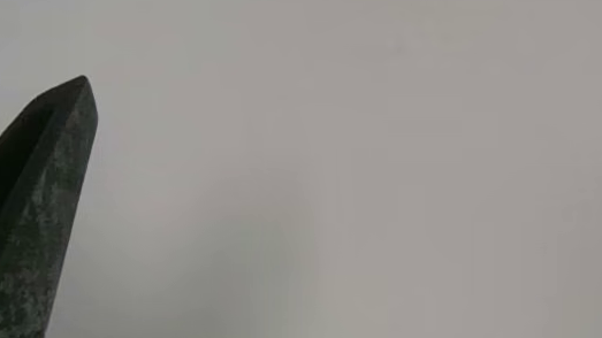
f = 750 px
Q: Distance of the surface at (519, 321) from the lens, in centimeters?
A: Approximately 29.7 centimeters
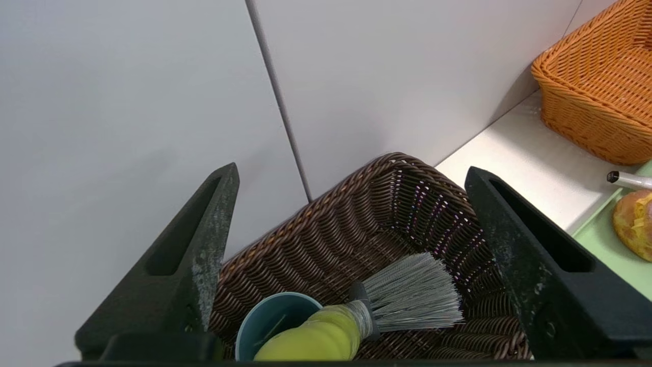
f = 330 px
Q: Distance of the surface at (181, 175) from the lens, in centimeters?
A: Approximately 20.0 centimeters
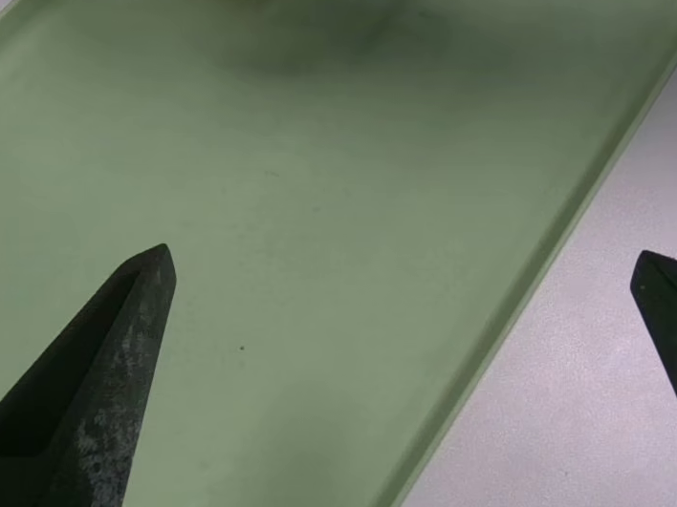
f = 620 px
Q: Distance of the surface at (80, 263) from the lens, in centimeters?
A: Approximately 26.5 centimeters
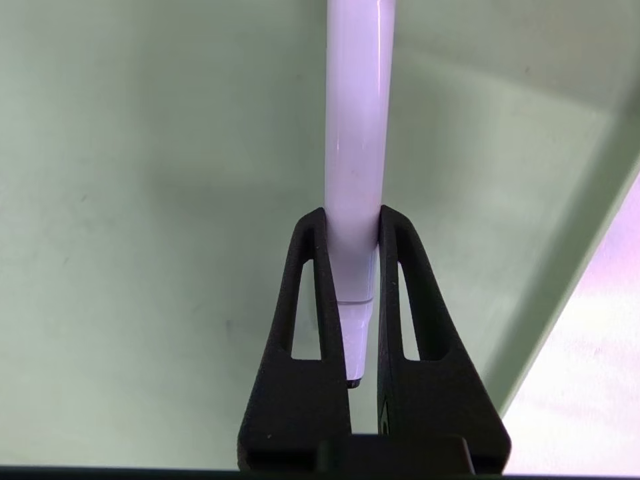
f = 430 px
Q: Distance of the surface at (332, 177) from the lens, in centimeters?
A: Approximately 13.5 centimeters
